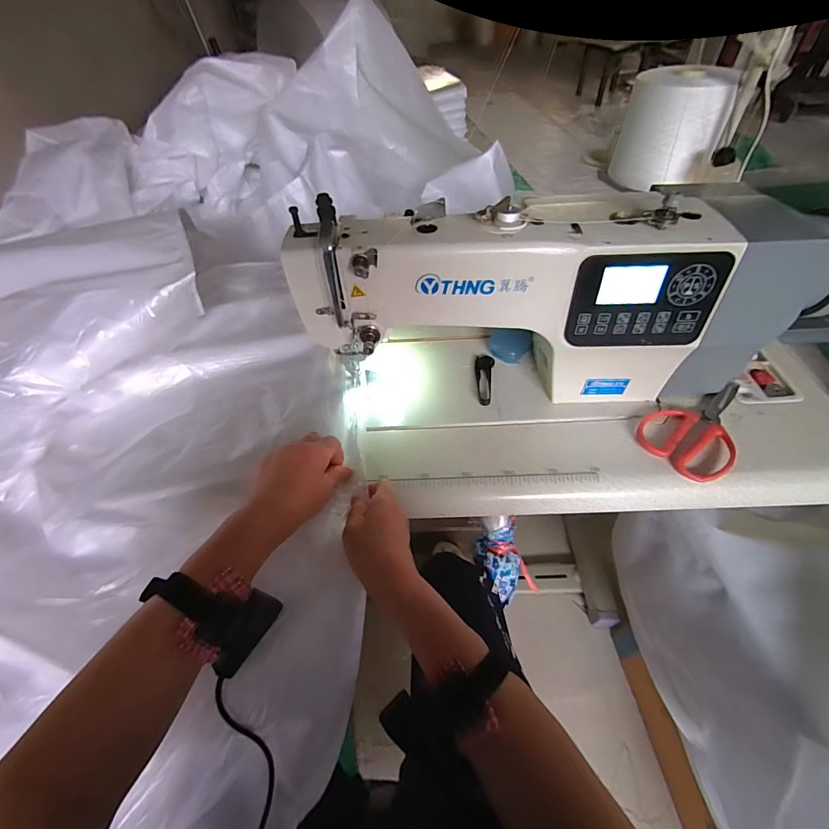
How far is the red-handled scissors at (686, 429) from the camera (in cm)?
51.9
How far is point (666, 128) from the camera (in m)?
0.624
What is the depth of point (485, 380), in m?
0.587
